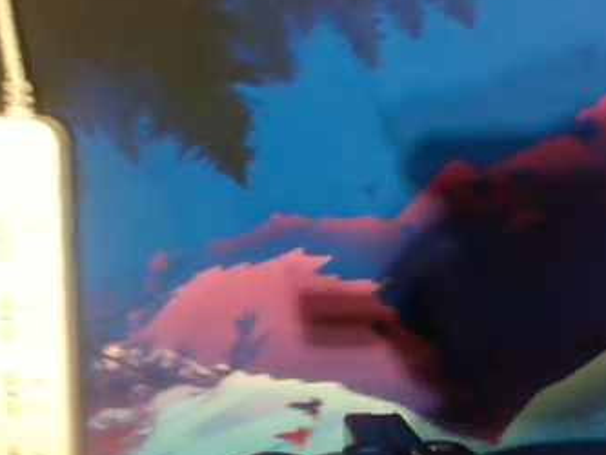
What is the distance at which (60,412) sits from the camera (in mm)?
427

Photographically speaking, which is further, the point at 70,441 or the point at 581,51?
the point at 70,441

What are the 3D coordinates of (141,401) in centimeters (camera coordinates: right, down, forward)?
(-9.1, 9.8, 45.4)

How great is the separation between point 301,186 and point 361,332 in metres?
0.085

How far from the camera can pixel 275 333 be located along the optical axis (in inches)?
17.40

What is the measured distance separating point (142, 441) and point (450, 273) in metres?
0.195

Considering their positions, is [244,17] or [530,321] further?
[530,321]

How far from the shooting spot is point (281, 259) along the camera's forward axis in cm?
43.2

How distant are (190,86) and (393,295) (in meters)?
0.151

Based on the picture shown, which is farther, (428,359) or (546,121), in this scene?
(428,359)

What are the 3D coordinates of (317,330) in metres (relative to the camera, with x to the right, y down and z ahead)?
(0.008, 0.055, 0.441)

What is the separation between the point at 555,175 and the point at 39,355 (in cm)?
27.7

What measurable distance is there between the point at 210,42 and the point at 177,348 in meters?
0.164

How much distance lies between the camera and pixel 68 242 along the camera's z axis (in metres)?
0.420

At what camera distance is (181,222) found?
0.429 meters

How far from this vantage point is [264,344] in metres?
0.444

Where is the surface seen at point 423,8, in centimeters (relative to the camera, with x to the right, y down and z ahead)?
(5.7, -10.4, 40.1)

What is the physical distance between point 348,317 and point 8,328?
0.178 m

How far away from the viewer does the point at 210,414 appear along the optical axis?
455 mm

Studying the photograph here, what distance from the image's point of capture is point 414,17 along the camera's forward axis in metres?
0.402

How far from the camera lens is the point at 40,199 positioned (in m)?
0.398
